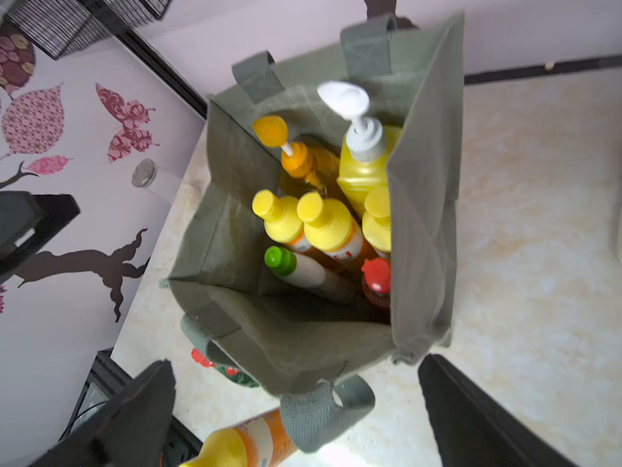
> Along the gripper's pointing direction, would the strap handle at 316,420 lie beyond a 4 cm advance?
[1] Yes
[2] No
2
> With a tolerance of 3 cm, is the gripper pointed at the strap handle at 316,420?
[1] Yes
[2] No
2
